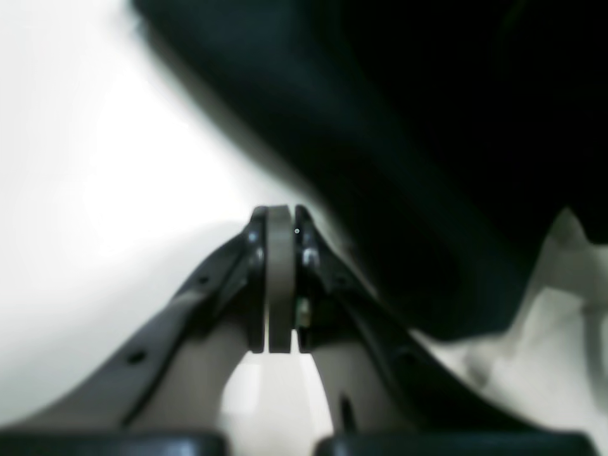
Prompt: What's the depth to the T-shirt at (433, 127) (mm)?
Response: Estimated at 161 millimeters.

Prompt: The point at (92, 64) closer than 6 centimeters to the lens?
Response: No.

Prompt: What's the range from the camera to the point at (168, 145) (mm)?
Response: It's 126 millimeters away.

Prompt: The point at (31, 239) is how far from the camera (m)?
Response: Maybe 0.110 meters.

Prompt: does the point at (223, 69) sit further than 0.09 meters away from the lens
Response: Yes.

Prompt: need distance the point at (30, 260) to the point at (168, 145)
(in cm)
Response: Approximately 6.2 centimeters.

